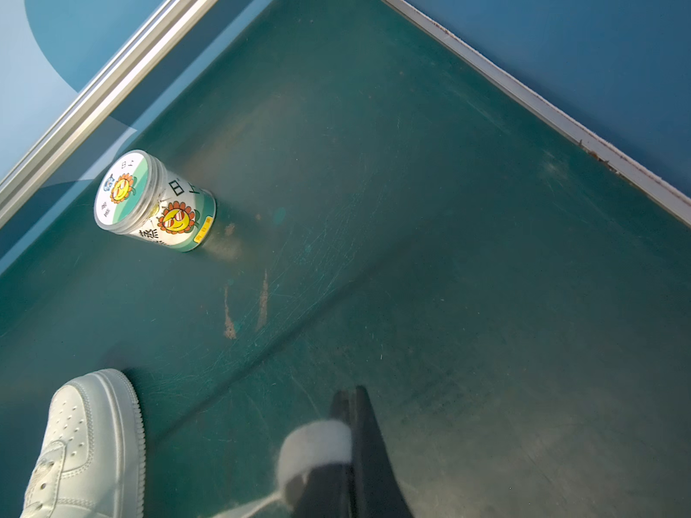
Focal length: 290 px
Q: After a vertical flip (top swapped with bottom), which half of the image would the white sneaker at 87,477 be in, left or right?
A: Left.
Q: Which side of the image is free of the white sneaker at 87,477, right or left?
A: Right.
